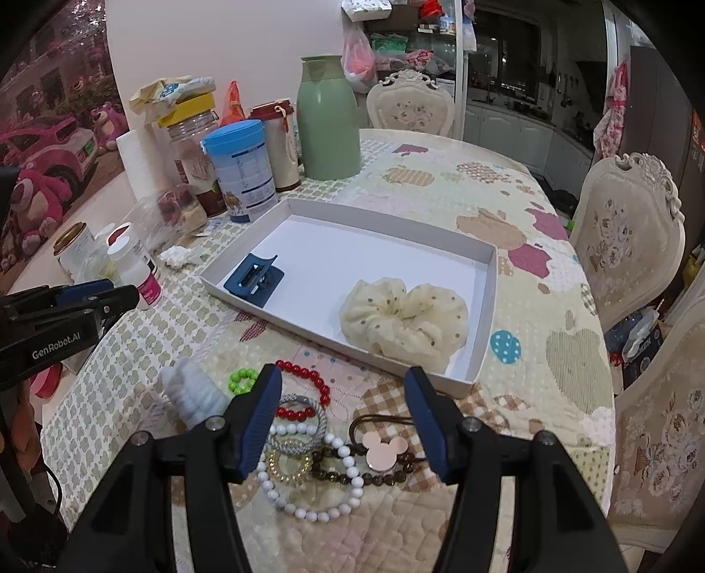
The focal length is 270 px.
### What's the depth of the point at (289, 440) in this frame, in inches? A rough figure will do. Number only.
8

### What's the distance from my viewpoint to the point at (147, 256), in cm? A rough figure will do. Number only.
35

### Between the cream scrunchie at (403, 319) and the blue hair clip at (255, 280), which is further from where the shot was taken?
blue hair clip

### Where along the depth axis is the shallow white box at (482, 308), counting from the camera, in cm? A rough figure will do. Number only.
28

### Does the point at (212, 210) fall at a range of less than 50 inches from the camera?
yes

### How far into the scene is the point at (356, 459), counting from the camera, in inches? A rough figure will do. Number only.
8

